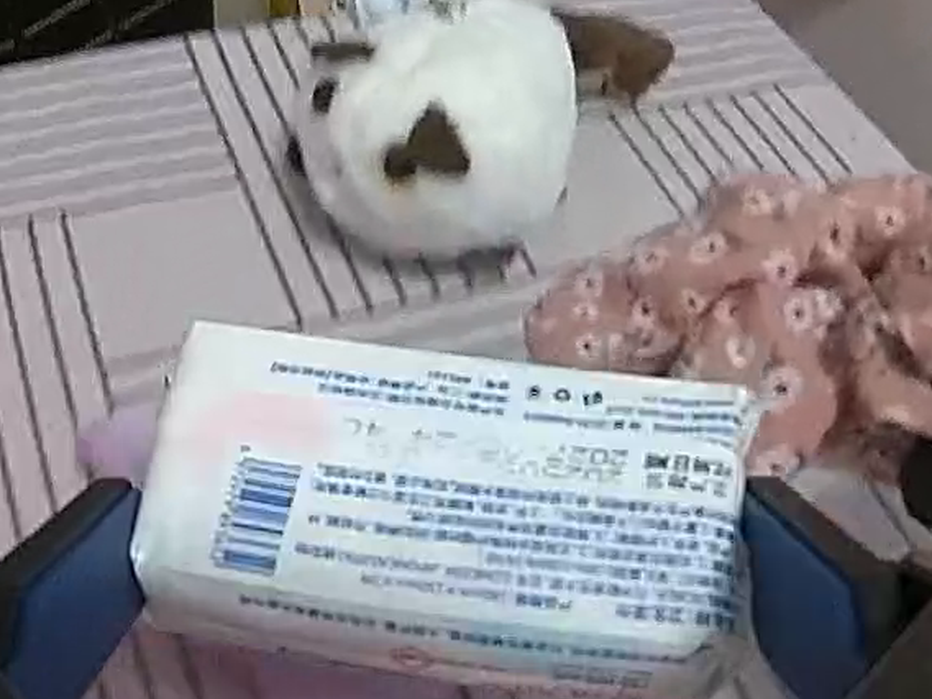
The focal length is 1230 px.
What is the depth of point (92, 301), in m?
0.328
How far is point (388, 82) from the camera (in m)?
0.317
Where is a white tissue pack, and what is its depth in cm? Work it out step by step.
Position in the image: (350, 502)
Edges: (147, 479), (738, 550)
Size in pixels = sqrt((738 - 147)^2 + (550 - 479)^2) = 595 px
Actual size ≈ 7.4 cm
Depth = focal length * actual size / size in pixels = 1230 * 7.4 / 595 = 15.3 cm
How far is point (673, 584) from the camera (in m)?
0.138
